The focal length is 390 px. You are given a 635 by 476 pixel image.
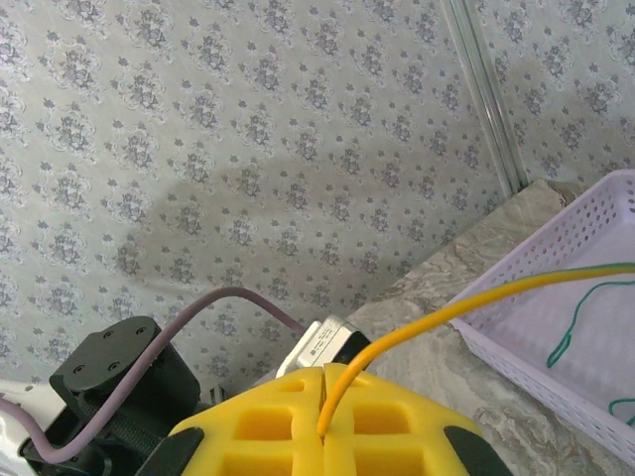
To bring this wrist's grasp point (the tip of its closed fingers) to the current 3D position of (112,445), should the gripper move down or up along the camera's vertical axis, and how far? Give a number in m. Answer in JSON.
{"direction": "down", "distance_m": 0.099}

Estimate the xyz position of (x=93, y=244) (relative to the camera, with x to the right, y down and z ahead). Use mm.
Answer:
(-348, 9, 594)

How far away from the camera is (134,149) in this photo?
0.577 m

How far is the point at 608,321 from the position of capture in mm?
449

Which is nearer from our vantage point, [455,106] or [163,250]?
[163,250]

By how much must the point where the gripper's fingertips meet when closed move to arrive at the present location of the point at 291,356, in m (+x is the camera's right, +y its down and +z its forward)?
(-0.019, 0.039, 0.152)

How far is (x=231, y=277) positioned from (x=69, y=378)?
463 millimetres

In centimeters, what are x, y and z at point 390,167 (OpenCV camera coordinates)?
(13.3, -13.3, 72.1)

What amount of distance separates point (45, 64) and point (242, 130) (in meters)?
0.274

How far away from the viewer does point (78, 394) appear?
0.205 meters

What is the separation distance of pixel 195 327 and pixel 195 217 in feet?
0.651

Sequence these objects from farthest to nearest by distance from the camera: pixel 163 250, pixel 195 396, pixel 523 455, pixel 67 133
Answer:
pixel 163 250 → pixel 67 133 → pixel 523 455 → pixel 195 396

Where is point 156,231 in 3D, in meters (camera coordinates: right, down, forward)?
(-0.260, -0.011, 0.618)

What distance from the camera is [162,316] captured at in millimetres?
658

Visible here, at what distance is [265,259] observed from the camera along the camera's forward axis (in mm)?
689

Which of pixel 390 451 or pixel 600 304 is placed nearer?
pixel 390 451

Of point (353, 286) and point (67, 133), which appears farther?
point (353, 286)

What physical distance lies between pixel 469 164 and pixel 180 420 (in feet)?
2.352

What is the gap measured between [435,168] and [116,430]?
0.682 m

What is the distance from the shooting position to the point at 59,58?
52.0 centimetres

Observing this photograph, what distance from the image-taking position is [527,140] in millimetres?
732

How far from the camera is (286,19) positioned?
595 mm

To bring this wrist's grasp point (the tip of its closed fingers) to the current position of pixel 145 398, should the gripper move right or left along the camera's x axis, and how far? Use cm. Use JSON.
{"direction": "left", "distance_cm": 9.7}

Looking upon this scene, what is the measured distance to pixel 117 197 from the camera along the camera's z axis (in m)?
0.587

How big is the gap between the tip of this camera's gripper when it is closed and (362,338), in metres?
0.159

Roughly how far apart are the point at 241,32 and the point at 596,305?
0.615 metres

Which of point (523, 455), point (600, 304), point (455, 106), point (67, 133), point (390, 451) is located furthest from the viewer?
point (455, 106)
